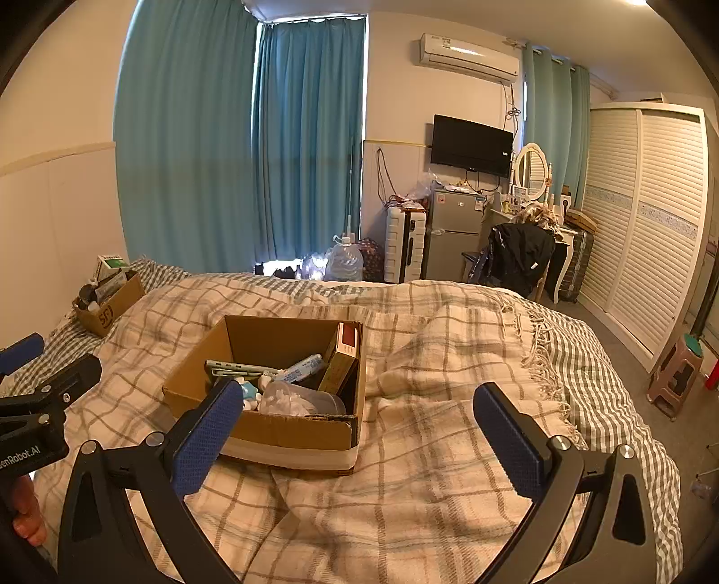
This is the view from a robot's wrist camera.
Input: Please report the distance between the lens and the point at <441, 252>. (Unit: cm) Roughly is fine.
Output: 205cm
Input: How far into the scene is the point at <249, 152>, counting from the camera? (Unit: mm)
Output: 1954mm
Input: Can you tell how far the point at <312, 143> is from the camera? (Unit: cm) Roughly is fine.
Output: 208cm
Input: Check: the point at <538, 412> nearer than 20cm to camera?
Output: no
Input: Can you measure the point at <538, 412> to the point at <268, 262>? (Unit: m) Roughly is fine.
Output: 2.45m
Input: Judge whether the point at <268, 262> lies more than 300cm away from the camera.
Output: no
